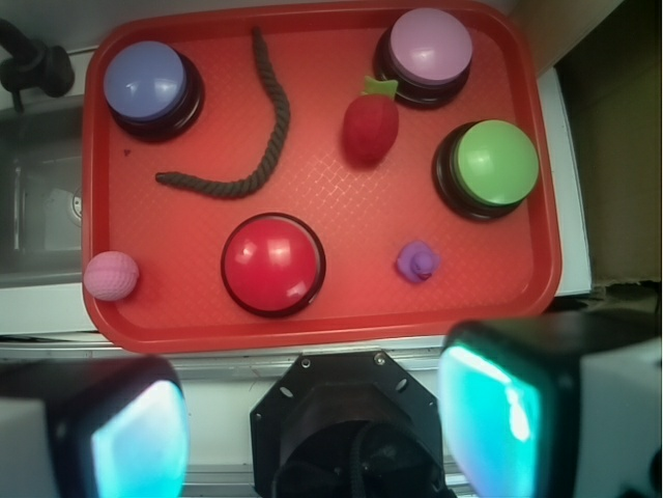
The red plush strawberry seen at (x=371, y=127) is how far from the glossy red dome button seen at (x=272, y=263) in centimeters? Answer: Around 12.7 cm, point to point.
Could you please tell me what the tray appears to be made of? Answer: Plastic
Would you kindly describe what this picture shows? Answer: A red tray beside a sink holds four colourful dome buttons, a dark twisted rope, a strawberry-like toy, a pink dimpled ball and a small purple object, with a gripper in the foreground.
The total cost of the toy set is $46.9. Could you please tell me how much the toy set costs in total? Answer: $46.9
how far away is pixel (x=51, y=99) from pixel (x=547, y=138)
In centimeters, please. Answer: 47.1 cm or so.
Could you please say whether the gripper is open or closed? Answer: The gripper is open.
